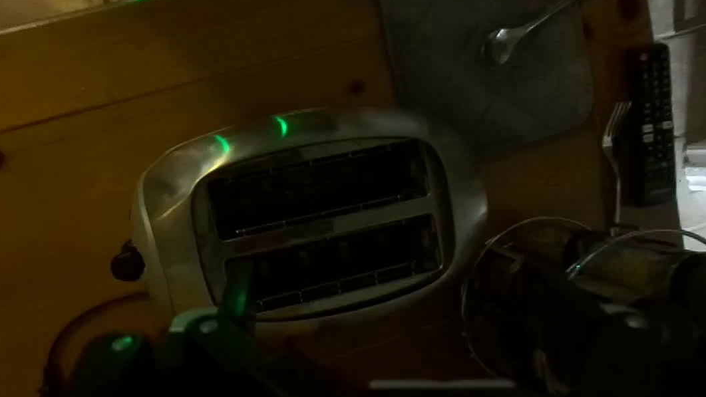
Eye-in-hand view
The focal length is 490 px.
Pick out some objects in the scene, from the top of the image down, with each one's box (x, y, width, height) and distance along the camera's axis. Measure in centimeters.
black remote control: [617, 43, 59, 163], 51.4 cm
metal fork: [602, 102, 29, 127], 52.3 cm
silver toaster: [132, 110, 355, 223], 31.6 cm

